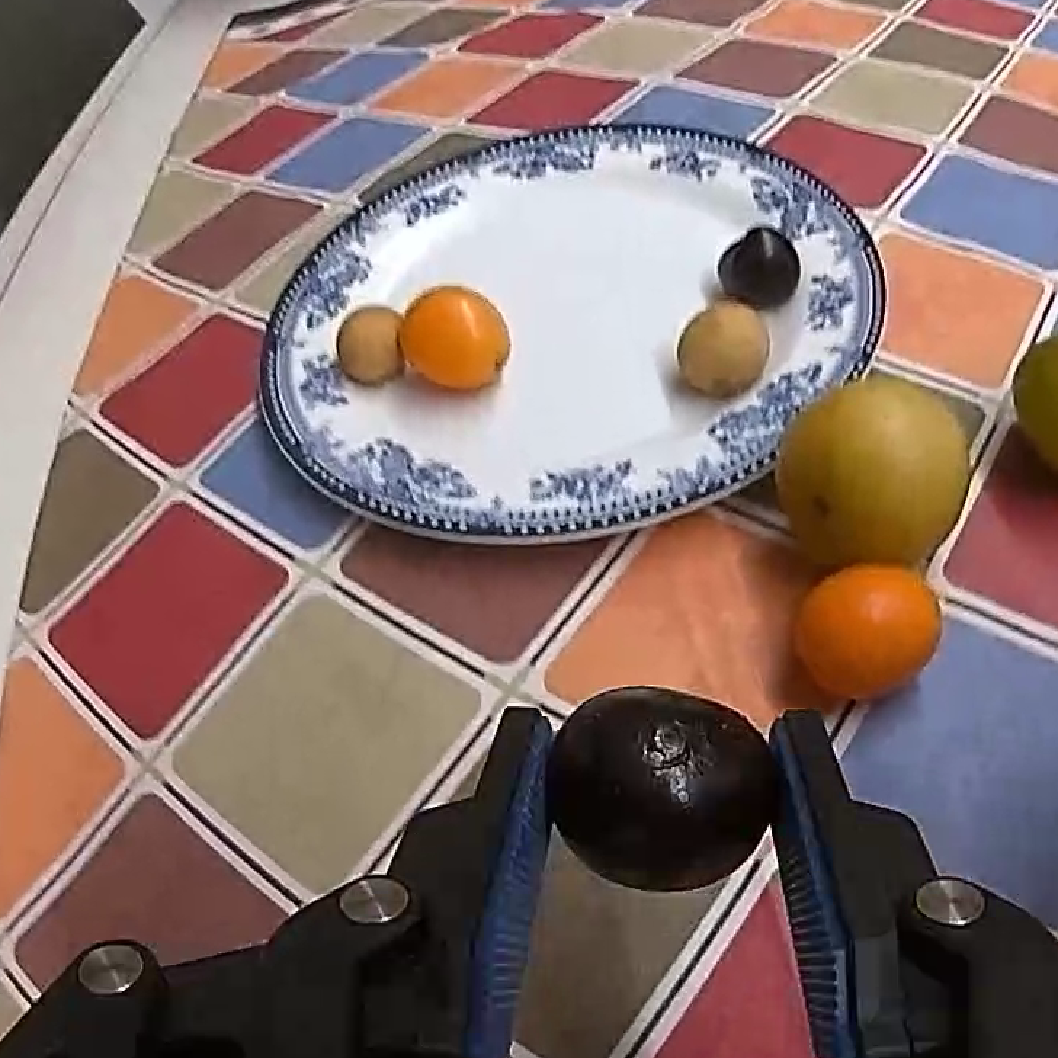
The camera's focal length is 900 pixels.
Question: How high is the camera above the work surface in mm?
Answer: roughly 200mm

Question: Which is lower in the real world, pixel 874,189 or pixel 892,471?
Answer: pixel 874,189

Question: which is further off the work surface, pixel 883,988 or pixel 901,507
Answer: pixel 883,988

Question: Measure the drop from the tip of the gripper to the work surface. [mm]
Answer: roughly 76mm

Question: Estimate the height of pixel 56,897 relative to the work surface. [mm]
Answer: roughly 0mm

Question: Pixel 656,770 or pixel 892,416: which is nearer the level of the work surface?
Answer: pixel 892,416

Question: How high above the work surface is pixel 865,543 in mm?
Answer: roughly 26mm

